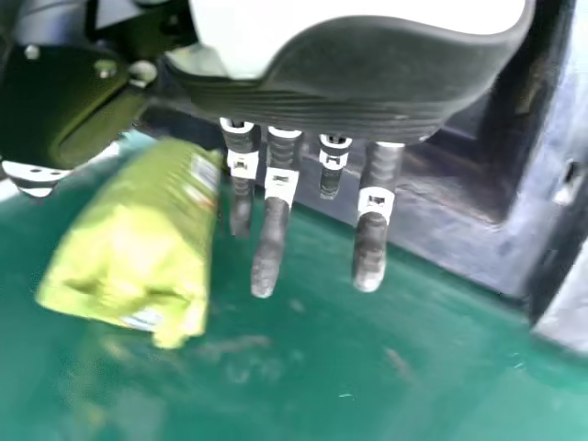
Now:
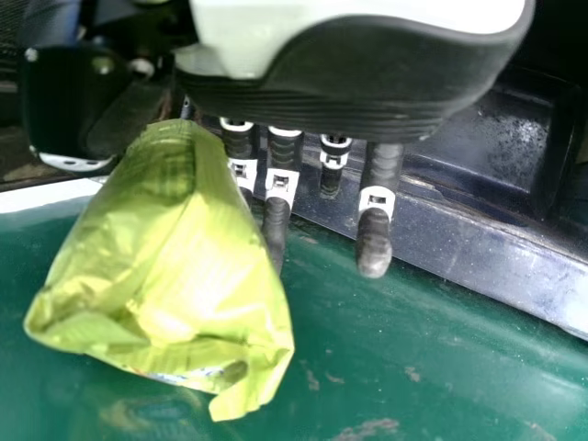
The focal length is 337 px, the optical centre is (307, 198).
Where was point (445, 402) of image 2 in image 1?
[313, 326]
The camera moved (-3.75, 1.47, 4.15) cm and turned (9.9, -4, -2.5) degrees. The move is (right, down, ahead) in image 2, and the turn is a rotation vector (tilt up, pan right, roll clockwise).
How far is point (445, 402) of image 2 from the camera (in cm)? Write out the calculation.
In image 1: (313, 326)
Lens distortion: too large to triangulate
Estimated depth ≈ 9.5 cm
